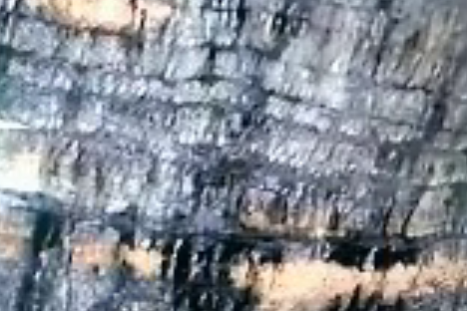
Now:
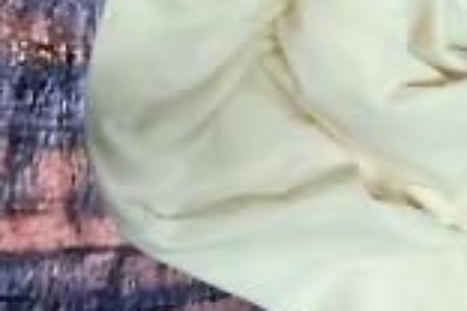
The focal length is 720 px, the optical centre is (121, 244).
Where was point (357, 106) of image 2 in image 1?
out of view
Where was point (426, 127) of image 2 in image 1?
out of view
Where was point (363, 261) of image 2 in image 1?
out of view
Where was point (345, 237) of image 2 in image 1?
out of view
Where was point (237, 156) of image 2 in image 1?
out of view
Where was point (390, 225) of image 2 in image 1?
out of view
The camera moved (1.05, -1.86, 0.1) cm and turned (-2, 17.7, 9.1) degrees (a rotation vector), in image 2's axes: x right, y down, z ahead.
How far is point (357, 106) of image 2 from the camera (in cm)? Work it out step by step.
Match in image 1: out of view, so can't triangulate
Depth by eye ≈ 36.1 cm
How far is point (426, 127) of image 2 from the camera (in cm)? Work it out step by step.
Match in image 1: out of view, so can't triangulate
Depth by eye ≈ 38.1 cm
